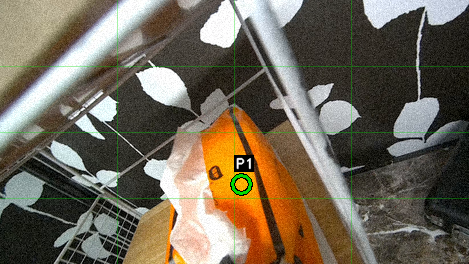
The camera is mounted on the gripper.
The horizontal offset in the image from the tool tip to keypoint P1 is 0.010 meters left.
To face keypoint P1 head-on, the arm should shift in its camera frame up.
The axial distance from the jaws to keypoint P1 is 0.030 meters.
